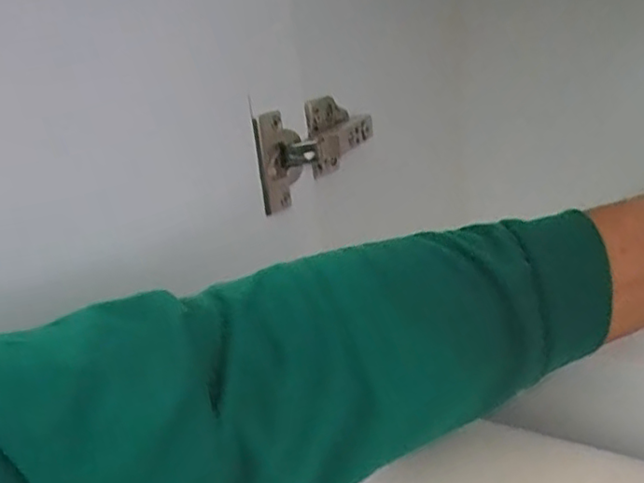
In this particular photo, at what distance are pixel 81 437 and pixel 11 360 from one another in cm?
3.5

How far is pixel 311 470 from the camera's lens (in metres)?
0.280

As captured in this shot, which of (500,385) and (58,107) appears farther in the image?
(58,107)

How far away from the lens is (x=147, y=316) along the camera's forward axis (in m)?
0.265

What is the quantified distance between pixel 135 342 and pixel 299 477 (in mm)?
91

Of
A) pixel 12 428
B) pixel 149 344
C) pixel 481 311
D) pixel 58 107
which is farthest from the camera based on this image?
pixel 58 107

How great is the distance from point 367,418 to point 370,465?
31mm

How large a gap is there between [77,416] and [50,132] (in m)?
0.190

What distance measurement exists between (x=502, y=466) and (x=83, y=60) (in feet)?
0.909

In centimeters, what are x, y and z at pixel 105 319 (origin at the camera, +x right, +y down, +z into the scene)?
(-8.6, 3.1, 26.0)

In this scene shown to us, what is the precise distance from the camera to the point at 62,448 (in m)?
0.208

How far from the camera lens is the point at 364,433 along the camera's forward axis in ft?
0.929

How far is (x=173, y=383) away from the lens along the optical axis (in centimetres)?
24.7

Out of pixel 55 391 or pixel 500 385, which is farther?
pixel 500 385

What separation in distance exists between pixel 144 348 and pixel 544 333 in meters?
0.171

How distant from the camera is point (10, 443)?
19.7 centimetres

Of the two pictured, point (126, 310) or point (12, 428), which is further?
point (126, 310)

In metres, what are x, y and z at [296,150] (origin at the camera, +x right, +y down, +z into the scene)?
(-0.017, -0.060, 0.435)

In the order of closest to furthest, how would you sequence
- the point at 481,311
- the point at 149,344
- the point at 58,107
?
the point at 149,344
the point at 481,311
the point at 58,107

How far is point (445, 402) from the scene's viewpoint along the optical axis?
0.289 metres

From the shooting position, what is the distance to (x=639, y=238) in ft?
1.007

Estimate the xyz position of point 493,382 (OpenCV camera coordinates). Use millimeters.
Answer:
(76, 63, 293)

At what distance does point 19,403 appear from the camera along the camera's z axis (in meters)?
0.205
